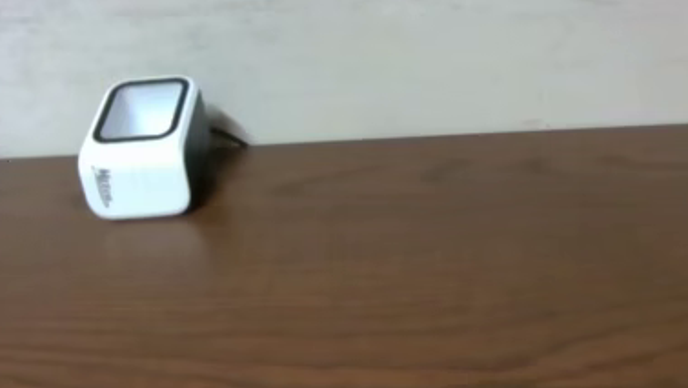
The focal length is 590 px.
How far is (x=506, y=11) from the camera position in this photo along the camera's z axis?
53.6cm

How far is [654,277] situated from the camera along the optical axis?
0.369 meters

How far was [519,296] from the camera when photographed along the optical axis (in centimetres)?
37.2

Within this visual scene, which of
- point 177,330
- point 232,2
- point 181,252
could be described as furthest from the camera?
point 232,2

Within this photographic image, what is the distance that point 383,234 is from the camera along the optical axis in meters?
0.459

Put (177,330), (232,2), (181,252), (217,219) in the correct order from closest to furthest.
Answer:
(177,330) → (181,252) → (217,219) → (232,2)

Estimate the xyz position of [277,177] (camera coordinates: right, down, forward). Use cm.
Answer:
(-6.0, -1.5, 56.9)

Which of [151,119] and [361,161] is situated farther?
[361,161]

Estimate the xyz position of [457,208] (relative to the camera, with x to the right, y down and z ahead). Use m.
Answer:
(0.094, 0.012, 0.478)

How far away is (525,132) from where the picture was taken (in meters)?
0.595

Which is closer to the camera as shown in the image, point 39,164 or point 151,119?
point 151,119

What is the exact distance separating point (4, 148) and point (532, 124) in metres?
0.555

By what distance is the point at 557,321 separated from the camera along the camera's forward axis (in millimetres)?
347

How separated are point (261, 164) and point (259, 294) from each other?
0.210m

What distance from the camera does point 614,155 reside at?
1.729ft

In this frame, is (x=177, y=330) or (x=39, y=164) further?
(x=39, y=164)

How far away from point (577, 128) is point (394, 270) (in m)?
0.293

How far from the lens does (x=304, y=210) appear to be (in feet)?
1.660

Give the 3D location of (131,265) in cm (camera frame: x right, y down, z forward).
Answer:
(-15.9, 5.5, 46.7)

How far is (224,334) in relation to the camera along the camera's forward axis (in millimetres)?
380

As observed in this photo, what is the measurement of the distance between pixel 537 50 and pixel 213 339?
0.391 m

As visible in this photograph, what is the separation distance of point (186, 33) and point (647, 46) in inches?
17.15

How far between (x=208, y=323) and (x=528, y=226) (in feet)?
0.796
